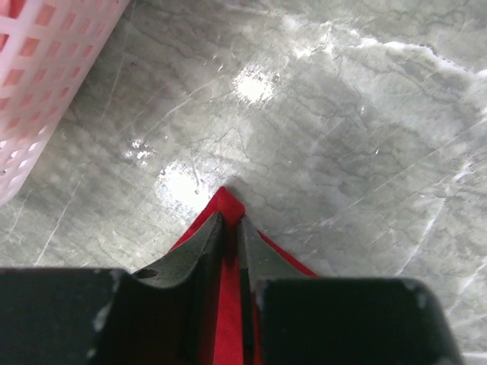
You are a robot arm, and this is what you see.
Operator: Which vertical edge of the picture, left or right, is nearest to the basket at (53, 39)?
Robot: left
Operator: Relative to the basket at (53, 39), is the camera's pointing error a rightward one?
Robot: yes
